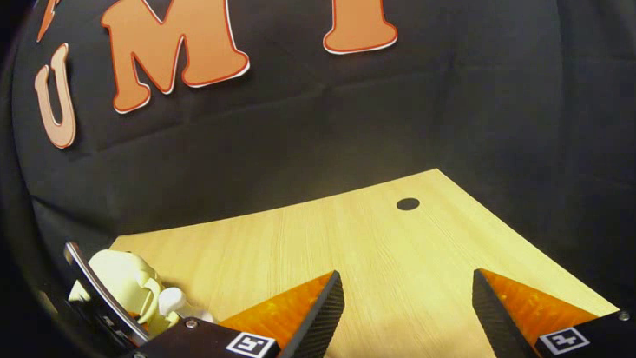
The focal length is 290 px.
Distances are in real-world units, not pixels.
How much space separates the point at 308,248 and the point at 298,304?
0.445 meters

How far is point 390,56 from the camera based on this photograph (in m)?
0.544

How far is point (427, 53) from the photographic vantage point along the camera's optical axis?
1.792ft

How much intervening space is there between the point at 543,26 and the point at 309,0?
1.812ft

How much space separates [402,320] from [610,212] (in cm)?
62.2

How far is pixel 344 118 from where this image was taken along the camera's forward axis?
0.617 m

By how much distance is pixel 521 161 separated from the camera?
1.981ft

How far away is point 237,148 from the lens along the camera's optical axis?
0.626 meters

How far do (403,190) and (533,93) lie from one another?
440mm

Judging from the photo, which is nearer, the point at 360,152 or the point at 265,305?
the point at 265,305

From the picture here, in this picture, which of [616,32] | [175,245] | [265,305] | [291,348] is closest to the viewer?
[291,348]

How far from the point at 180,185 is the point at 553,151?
3.220 ft

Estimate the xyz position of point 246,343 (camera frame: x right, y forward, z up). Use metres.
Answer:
(-0.030, 0.079, -0.064)

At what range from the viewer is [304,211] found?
0.698 m

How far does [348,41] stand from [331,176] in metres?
0.370

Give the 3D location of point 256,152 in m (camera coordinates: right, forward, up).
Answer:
(-0.147, 0.640, 0.066)

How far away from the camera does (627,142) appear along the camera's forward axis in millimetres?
311

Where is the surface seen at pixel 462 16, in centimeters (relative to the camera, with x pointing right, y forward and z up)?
(32.1, 49.5, 45.1)

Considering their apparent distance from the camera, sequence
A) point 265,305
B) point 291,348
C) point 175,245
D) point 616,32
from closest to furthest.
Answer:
point 291,348 < point 265,305 < point 616,32 < point 175,245

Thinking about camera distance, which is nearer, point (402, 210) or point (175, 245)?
point (402, 210)

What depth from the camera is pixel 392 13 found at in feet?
1.595

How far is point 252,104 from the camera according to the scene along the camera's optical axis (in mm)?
571
